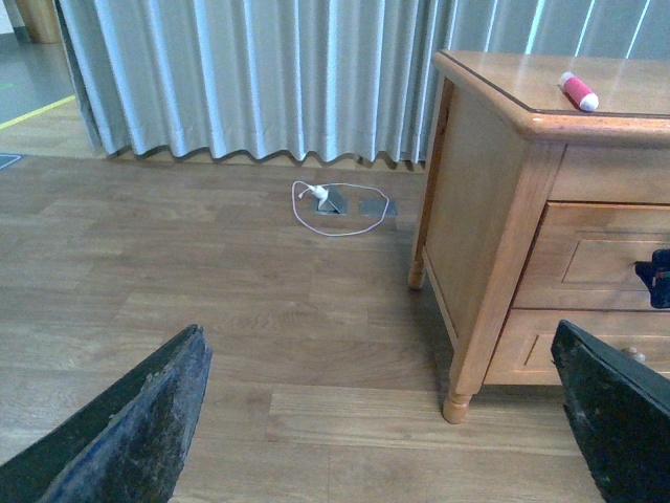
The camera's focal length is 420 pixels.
Estimate the extra distance from the camera to pixel column 412, row 346 compared with pixel column 306, row 468. (Unit: centimeters) Roughly is fine. Write numbers in words.
Twenty-two centimetres
Tell me the distance from the viewpoint to pixel column 205, row 234. (Unit: centimeters) Roughly is fine. Write numbers in words.
One hundred sixteen centimetres
How far is pixel column 177, row 55 from pixel column 171, row 284 in centimeters? Roughly is fine. Write numbers in words.
Eighty-three centimetres
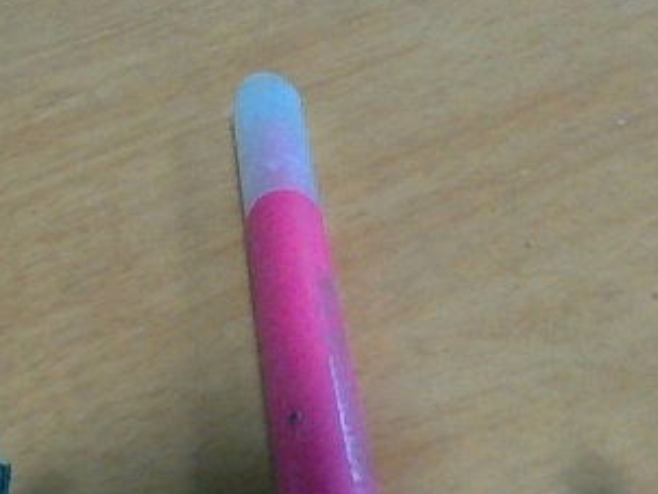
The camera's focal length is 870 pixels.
Estimate the extra distance from the camera to pixel column 197, row 207 compared with pixel column 327, row 340. (Unit: centimeters) Roughly is fine. Write numbers in words.
Four centimetres
Tell me the distance from the viewpoint to pixel column 430, row 72. (Unit: centimeters) Roughly is fine. Write numbers in words.
Twenty-one centimetres
How far is pixel column 336, row 349 from pixel column 75, row 223 in centimeters? Roughly is fine. Write numbers in words.
Seven centimetres
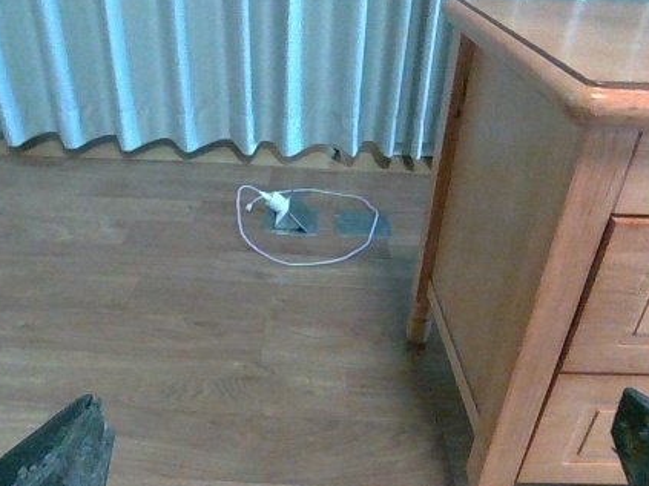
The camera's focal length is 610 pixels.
Estimate the extra distance from the camera to pixel column 198, row 226 compared with pixel column 465, row 321. (Unit: centimeters) Roughly is fine. Write numbers in words.
Fifty-eight centimetres
Tell me the distance from the viewpoint to pixel column 82, row 180. (Unit: centimeters) Roughly is fine. Write numbers in words.
One hundred forty-six centimetres
How far is pixel column 120, row 252 from pixel column 565, row 351 in centimeters? Roughly is fine. Write numbers in words.
Ninety centimetres
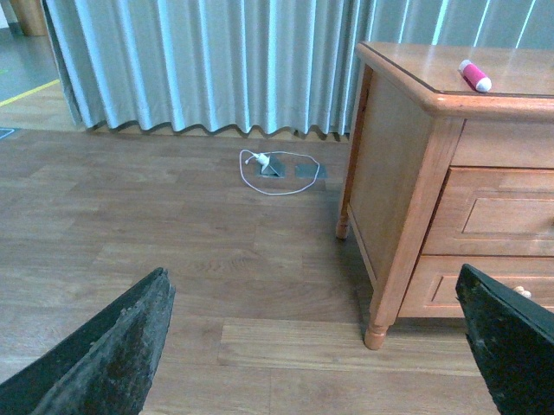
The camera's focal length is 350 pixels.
Estimate the extra distance from the camera to pixel column 320, row 34 compared with pixel column 160, row 395. (Unit: centimeters) Roughly is fine. Write numbers in words.
Seventy-six centimetres
Tell me the distance from the viewpoint to pixel column 219, row 239. (Unit: centimeters) Roughly is fine. Write numbers in words.
Ninety-eight centimetres
How far is pixel column 160, row 395 from pixel column 538, row 323 in centimeters? Roughly is fine. Write numbers in words.
Sixty-six centimetres
